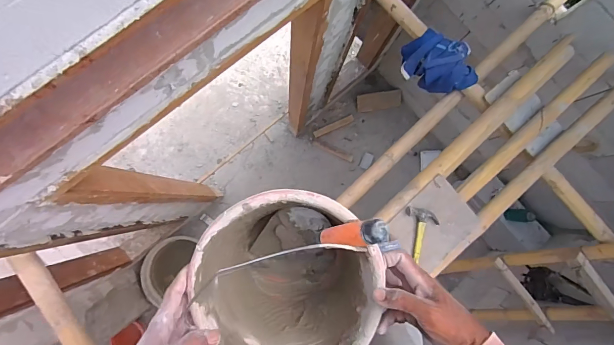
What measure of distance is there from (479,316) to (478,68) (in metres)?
1.398

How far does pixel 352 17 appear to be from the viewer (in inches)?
50.91

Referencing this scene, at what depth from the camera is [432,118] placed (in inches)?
54.07

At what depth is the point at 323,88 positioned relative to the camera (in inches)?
80.31

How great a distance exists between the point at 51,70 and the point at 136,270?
7.652 ft

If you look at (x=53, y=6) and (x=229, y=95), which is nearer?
(x=53, y=6)

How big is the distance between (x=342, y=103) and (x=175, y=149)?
50.73 inches

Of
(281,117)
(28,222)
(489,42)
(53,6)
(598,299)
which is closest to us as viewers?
(53,6)

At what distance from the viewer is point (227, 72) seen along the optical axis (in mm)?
2786

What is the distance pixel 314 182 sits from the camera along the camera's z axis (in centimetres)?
283.8

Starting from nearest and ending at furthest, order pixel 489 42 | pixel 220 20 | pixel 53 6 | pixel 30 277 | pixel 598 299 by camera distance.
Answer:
pixel 53 6 < pixel 220 20 < pixel 30 277 < pixel 598 299 < pixel 489 42

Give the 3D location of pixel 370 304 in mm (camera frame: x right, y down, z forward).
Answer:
(80, 168, 466)

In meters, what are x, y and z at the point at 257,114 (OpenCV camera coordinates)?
(-0.375, -0.443, 2.798)

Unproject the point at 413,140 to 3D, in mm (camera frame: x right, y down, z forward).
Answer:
(396, -119, 1353)

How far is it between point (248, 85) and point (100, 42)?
2331 mm

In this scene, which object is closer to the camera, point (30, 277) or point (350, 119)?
point (30, 277)

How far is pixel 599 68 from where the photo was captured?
122.4cm

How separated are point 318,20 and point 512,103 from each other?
69.2 centimetres

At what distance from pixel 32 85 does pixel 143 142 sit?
91.14 inches

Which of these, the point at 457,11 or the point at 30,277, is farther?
the point at 457,11

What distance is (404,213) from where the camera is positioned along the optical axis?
1169 mm

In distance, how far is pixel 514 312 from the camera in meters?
1.990

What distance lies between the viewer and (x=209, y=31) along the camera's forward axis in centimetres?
68.9
